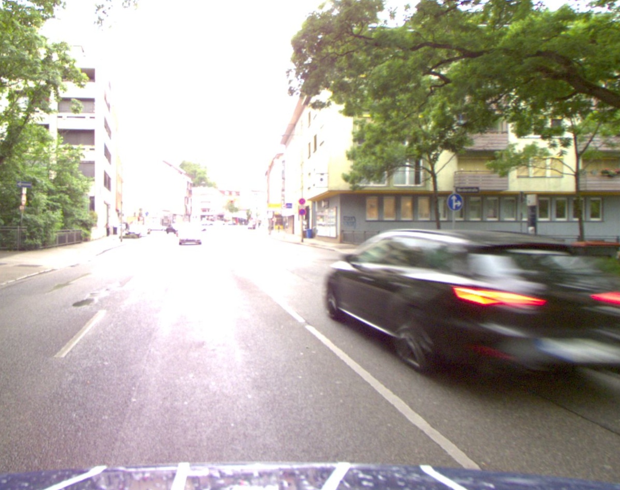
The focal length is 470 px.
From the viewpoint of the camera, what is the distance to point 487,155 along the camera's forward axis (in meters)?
38.1

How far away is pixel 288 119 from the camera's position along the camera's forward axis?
6638cm

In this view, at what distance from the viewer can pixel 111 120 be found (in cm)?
5505

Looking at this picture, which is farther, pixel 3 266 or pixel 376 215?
pixel 376 215

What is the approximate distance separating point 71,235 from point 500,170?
31115mm

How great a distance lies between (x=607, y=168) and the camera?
130ft

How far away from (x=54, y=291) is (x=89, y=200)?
2944 centimetres

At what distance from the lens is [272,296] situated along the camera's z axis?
34.7 ft

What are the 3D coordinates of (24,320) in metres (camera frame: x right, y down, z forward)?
(-5.01, 1.35, 7.41)

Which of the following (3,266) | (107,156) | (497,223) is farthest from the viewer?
(107,156)

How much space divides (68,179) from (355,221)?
69.3 ft

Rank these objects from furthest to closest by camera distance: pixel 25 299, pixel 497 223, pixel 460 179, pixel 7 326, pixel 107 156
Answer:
1. pixel 107 156
2. pixel 497 223
3. pixel 460 179
4. pixel 25 299
5. pixel 7 326

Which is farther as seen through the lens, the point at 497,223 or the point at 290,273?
the point at 497,223

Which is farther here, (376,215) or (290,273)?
(376,215)

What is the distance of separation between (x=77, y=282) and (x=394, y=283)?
32.2 ft

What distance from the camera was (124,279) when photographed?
1318 cm

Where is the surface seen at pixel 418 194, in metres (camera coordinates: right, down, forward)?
(7.30, -3.76, 37.88)

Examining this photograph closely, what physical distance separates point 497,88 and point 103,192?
36.6 metres

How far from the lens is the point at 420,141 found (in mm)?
24651

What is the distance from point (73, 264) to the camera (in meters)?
17.7

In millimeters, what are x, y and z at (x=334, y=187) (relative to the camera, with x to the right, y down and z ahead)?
(1318, -4094, 35013)

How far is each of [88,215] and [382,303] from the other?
30633 mm

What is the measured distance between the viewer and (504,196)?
39789 mm
